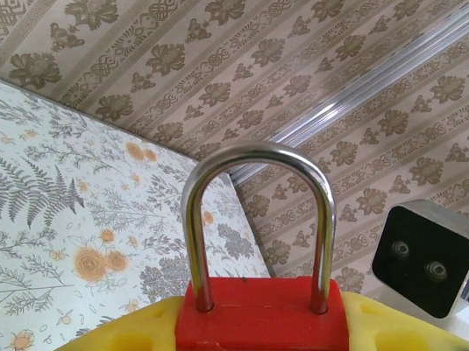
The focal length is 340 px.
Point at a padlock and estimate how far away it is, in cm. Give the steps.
Position in the image: (253, 343)
Edges: (191, 270), (330, 270)
Span in pixels = 330 - 191 = 139 px
Real span ≈ 3.1 cm
Depth = focal length · real span / span in pixels = 340 · 3.1 / 139 = 7.6 cm
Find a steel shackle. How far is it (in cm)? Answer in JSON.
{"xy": [267, 152], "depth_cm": 6.1}
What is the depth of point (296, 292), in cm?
8.4
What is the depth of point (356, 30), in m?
0.691
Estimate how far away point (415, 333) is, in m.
0.070
